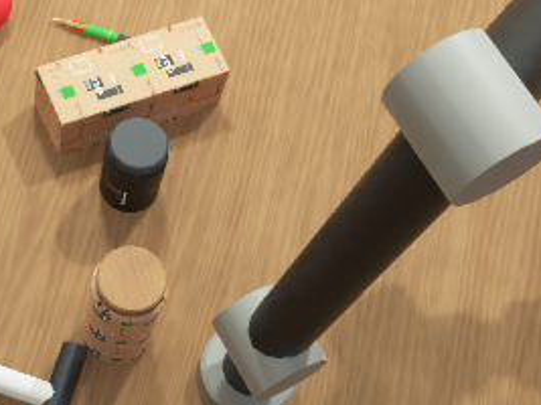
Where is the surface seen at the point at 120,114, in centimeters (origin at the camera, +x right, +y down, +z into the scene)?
(-15.3, -9.1, 113.9)

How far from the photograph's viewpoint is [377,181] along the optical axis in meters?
0.748

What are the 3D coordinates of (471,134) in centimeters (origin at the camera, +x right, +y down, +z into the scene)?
(11.2, -3.8, 66.2)

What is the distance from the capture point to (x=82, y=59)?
3.727 feet

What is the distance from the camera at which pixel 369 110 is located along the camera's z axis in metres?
1.266

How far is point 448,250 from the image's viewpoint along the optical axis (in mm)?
1211

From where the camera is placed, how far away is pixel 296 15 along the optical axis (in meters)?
1.302

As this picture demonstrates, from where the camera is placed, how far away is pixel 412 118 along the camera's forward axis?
68.5 centimetres

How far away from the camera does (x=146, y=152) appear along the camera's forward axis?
1071 mm

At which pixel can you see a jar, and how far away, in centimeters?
[134, 165], 106.2 centimeters

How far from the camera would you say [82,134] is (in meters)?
1.139
